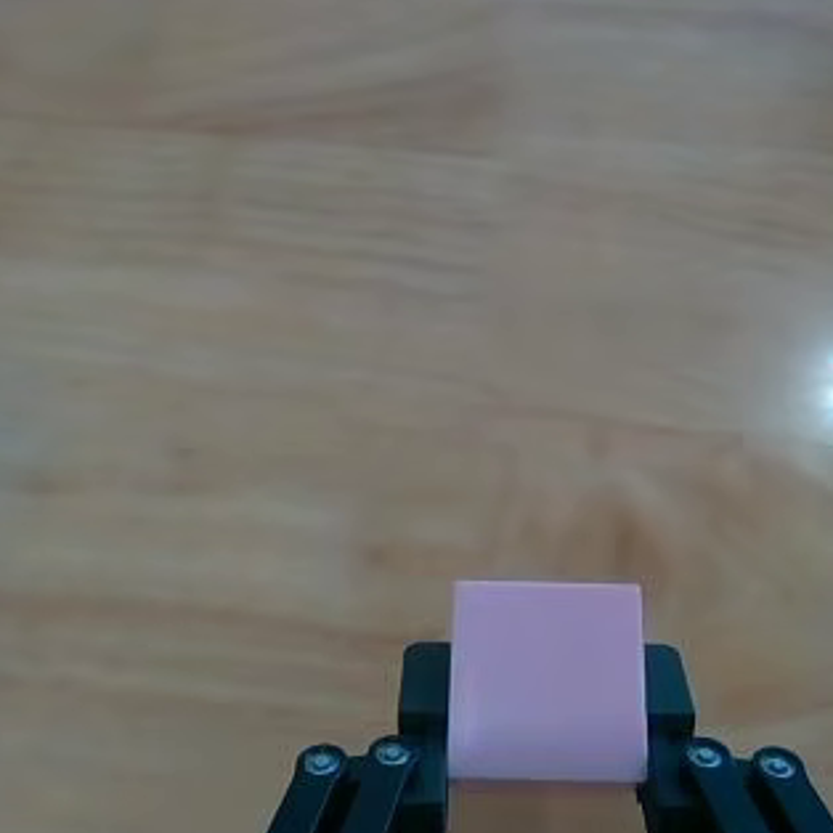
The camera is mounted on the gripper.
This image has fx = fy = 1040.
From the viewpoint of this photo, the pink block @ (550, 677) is 15.8 cm away.
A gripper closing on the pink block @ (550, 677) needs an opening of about 2.9 cm.
